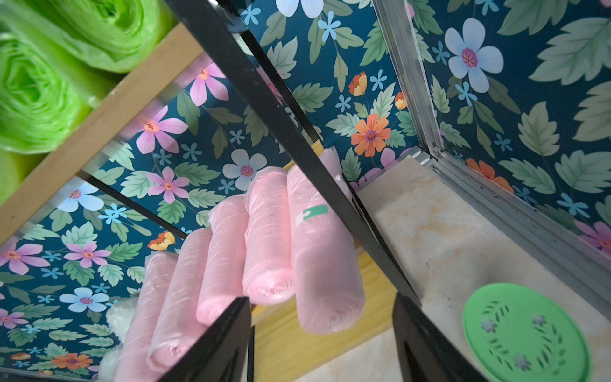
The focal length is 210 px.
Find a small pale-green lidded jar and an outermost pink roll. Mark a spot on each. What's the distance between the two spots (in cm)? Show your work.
Small pale-green lidded jar: pixel (525, 330), depth ≈ 15.5 cm
Outermost pink roll: pixel (325, 264), depth ≈ 13.7 cm
Gap across the image ≈ 15.4 cm
Depth gap = 15.5 - 13.7 = 1.8 cm
Total distance = sqrt(gap across the image^2 + depth gap^2) = sqrt(15.4^2 + 1.8^2) = 15.5 cm
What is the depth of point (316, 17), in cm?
32.9
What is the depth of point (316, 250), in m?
0.14
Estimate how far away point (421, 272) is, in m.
0.31
